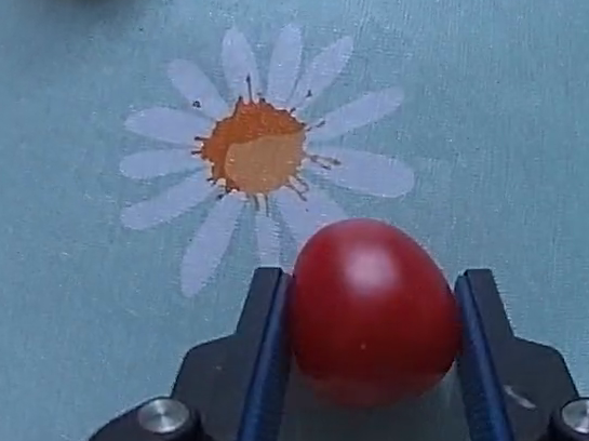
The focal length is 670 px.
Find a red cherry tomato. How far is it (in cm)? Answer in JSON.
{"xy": [374, 321], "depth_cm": 10.5}
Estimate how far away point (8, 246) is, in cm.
13.1
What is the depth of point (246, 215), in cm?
13.8
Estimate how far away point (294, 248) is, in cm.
13.6
